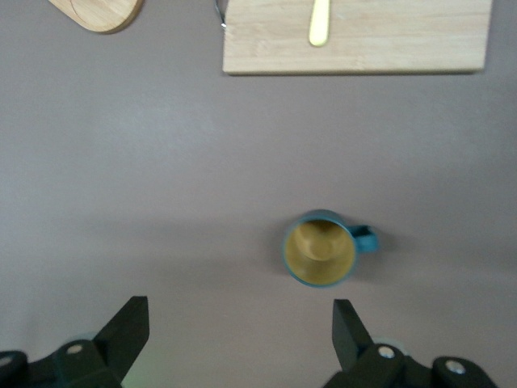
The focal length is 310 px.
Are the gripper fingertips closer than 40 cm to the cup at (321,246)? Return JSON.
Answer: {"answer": true}
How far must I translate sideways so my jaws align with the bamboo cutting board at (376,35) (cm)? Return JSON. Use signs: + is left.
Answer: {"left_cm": -15.6}
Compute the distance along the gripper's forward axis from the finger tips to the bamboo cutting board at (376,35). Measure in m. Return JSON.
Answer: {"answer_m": 0.254}
